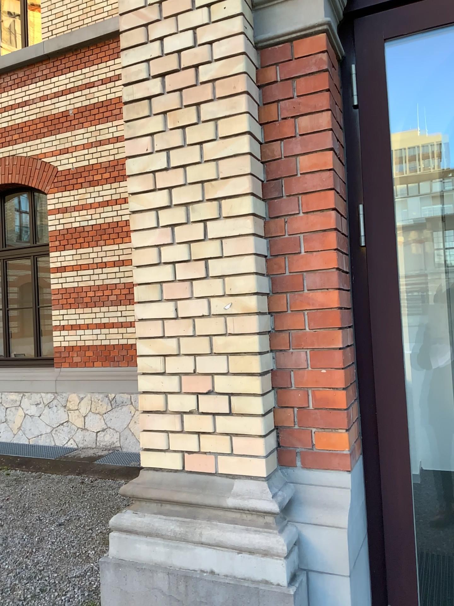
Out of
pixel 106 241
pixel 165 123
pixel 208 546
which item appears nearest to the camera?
pixel 208 546

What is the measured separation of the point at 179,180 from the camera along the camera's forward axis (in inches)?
73.0

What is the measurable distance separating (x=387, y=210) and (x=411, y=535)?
1.23 metres

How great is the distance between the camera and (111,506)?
4293mm

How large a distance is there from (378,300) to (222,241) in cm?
65

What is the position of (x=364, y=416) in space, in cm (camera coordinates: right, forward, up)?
(53, 191, -46)

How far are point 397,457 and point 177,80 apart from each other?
5.36ft

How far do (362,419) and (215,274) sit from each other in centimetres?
78

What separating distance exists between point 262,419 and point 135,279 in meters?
0.71

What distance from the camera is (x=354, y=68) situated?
195 centimetres

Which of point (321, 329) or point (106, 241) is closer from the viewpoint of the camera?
point (321, 329)

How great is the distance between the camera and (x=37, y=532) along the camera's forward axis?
3.85 meters

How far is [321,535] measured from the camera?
1.68m

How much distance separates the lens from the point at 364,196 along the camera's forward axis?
195cm

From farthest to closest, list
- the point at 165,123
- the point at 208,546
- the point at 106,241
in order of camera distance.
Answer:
the point at 106,241 > the point at 165,123 > the point at 208,546

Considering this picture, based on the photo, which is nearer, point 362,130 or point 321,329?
point 321,329

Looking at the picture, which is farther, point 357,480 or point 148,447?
point 148,447

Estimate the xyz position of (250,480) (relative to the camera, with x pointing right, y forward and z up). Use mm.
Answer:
(84, 1720, -630)

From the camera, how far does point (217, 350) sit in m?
1.79

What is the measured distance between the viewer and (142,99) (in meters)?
1.92

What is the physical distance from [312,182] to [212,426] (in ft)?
3.08

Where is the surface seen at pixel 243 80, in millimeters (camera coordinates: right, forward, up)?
(62, 1771, 761)

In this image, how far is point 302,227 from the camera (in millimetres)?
1796
